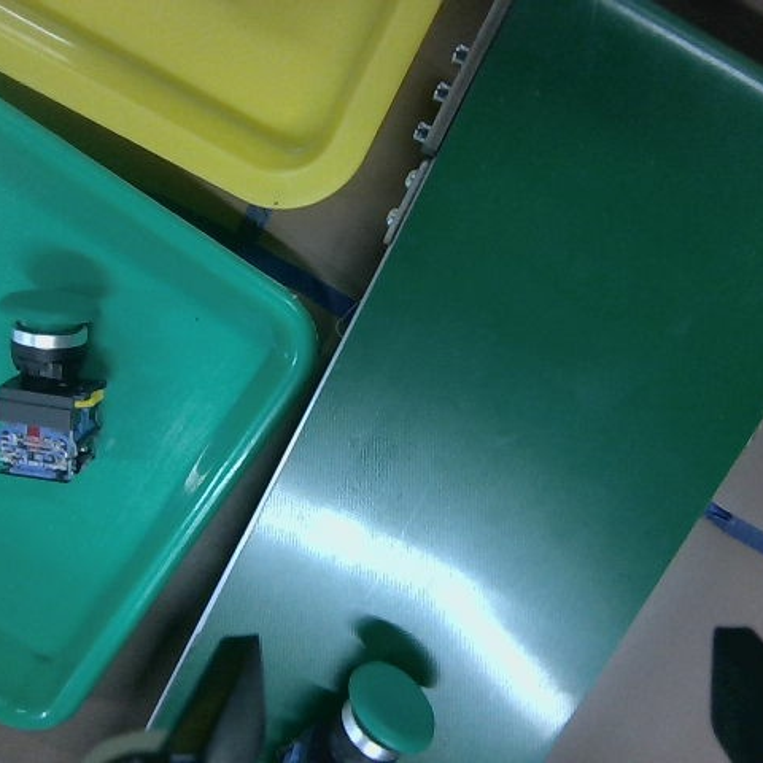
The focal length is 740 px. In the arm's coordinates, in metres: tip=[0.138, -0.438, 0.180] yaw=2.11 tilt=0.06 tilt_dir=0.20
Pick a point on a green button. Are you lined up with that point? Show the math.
Green button: at (390, 706)
Where the gripper would land: (466, 484)
Error right in the image ≈ -0.031 m
Error up in the image ≈ -0.085 m
Image right, in the arm's axes = (cos(yaw), sin(yaw)) = (cos(2.11), sin(2.11)) = (-0.513, 0.858)
Image up, in the arm's axes = (-sin(yaw), cos(yaw)) = (-0.858, -0.513)
Move = error right × image right + error up × image up = -0.031 × (-0.513, 0.858) + (-0.085) × (-0.858, -0.513) = (0.089, 0.017) m
Goal = tip + move = (0.138, -0.438) + (0.089, 0.017) = (0.227, -0.421) m
Distance to move = √(0.089² + 0.017²) = 0.091 m
Lined up (within 0.02 m)? 0.091 ≥ 0.02, so no
